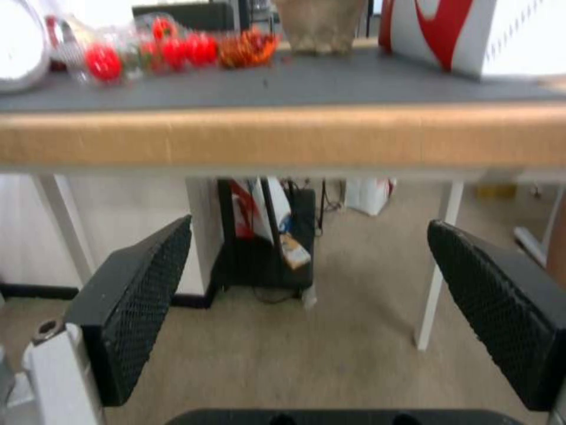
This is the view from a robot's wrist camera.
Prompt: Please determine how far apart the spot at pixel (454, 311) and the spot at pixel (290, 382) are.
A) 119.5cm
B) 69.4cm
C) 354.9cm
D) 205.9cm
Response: B

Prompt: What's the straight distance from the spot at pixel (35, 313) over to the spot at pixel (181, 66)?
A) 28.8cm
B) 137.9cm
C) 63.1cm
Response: B

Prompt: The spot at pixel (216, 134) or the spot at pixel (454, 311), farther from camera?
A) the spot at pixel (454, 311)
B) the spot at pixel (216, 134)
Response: A

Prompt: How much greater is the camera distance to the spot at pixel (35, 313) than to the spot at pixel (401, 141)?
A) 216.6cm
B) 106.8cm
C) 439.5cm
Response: B

